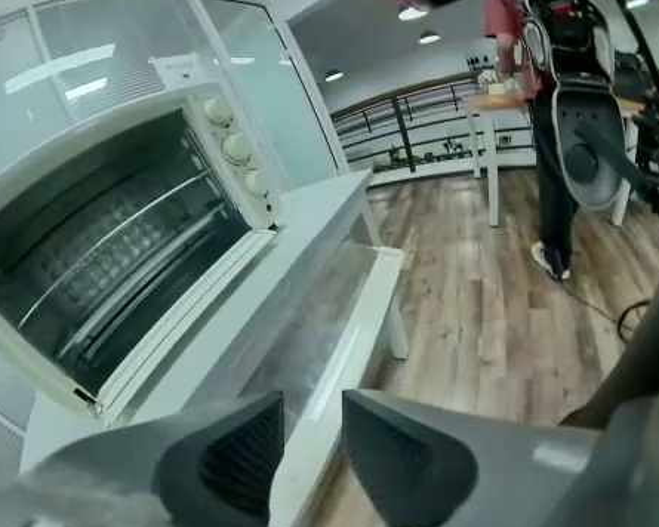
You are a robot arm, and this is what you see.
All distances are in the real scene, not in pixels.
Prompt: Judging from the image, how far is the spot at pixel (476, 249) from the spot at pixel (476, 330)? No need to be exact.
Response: 56 cm

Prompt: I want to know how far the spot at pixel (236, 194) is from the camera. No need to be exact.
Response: 32 cm

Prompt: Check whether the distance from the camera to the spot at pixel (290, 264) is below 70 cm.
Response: yes

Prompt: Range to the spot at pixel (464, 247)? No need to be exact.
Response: 125 cm

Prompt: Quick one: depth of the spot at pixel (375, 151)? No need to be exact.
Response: 259 cm

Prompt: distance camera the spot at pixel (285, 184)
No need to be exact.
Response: 170 cm

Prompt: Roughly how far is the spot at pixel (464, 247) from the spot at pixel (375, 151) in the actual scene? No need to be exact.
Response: 186 cm

